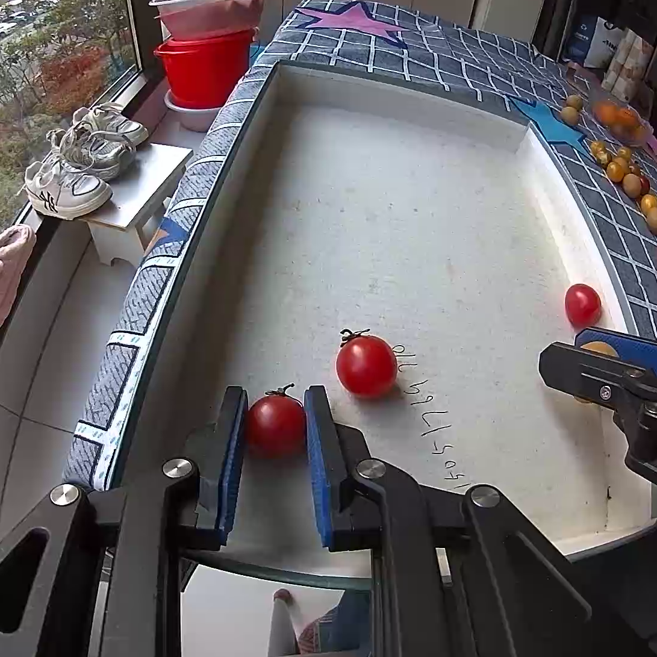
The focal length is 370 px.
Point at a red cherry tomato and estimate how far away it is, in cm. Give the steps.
Position in the image: (276, 425)
Opposite edges: (273, 390), (277, 457)
Apparent span = sqrt((277 - 273)^2 + (457 - 390)^2) = 67 px
Physical span ≈ 2.1 cm
Distance from the camera = focal length * physical span / apparent span = 370 * 2.1 / 67 = 11.6 cm
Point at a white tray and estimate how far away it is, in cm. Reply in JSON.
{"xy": [394, 90], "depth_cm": 23.3}
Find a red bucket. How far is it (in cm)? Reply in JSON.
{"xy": [207, 65], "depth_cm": 96.6}
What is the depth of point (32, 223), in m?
0.694
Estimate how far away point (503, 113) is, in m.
0.222
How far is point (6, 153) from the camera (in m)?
0.727
